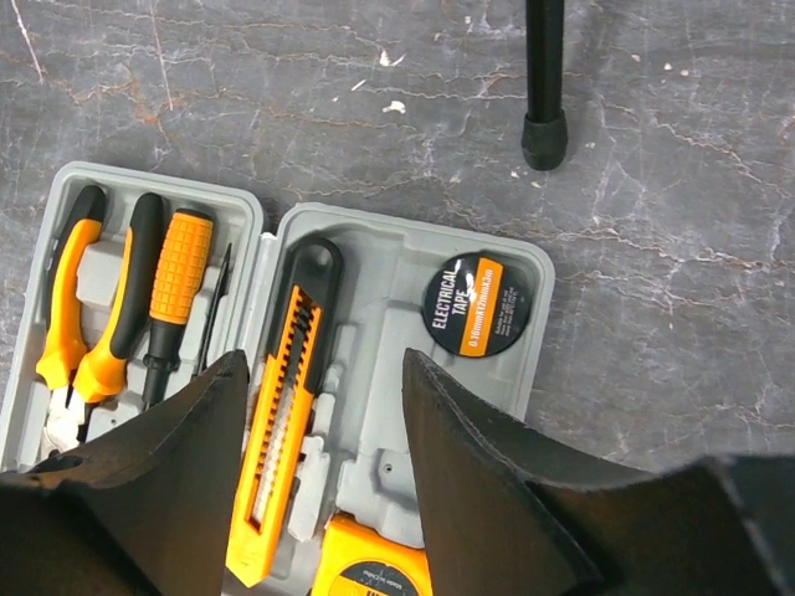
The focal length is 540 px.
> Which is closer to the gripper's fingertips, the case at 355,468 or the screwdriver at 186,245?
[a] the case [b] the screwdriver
a
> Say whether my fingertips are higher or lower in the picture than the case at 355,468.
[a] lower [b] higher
b
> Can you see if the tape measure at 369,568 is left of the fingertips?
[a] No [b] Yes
a
